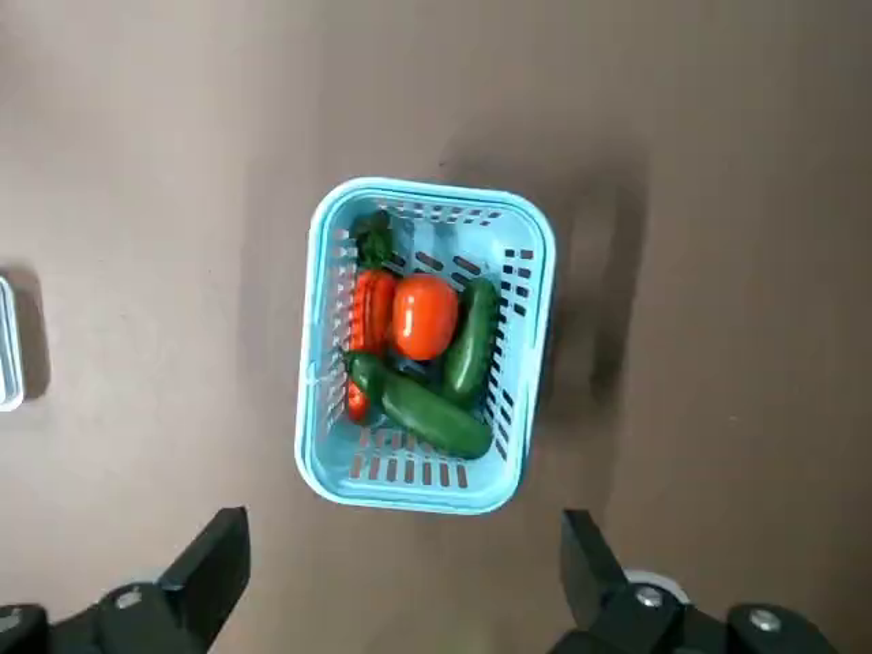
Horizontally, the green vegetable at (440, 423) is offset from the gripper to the right.
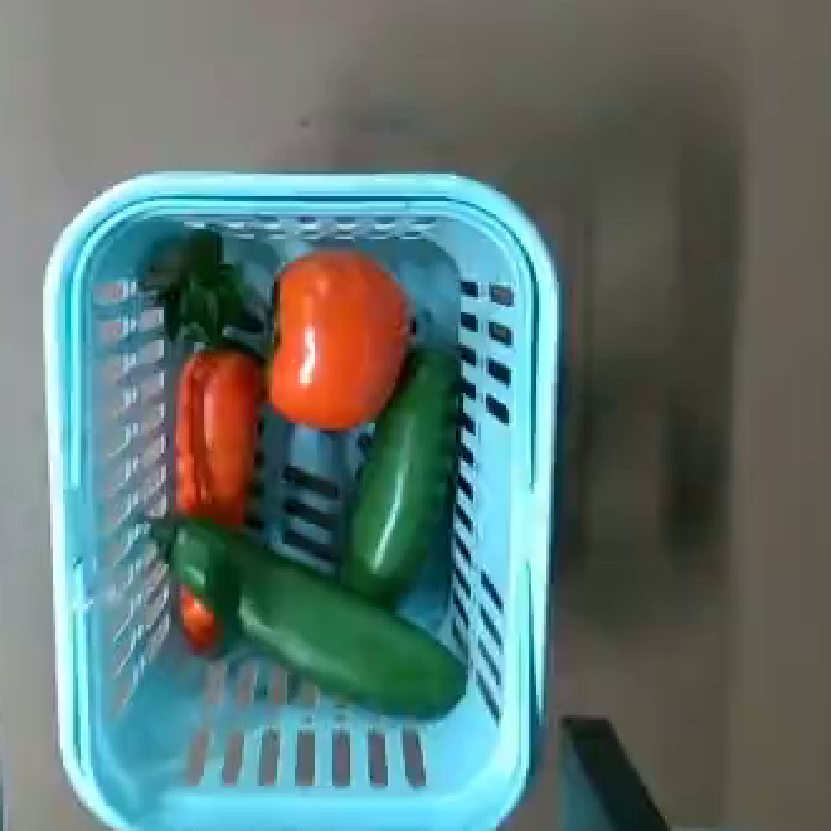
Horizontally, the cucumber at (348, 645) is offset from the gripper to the right.
